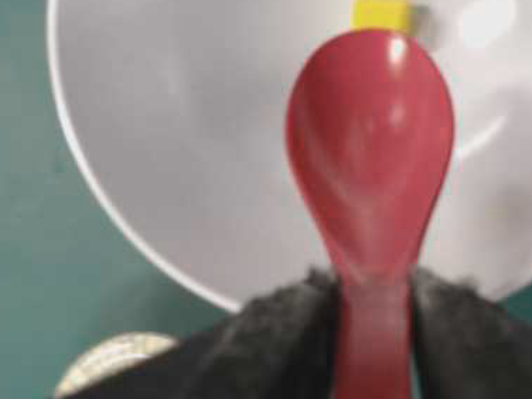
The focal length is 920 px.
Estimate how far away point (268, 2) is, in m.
0.265
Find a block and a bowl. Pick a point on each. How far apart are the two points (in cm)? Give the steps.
Block: pixel (384, 13), depth ≈ 24.9 cm
Bowl: pixel (170, 87), depth ≈ 24.1 cm
Difference across the image ≈ 6.0 cm
Depth difference = 24.9 - 24.1 = 0.8 cm
Total distance = √(difference across the image² + depth difference²) = √(6.0² + 0.8²) = 6.1 cm
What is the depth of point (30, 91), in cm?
30.1
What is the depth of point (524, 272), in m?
0.209
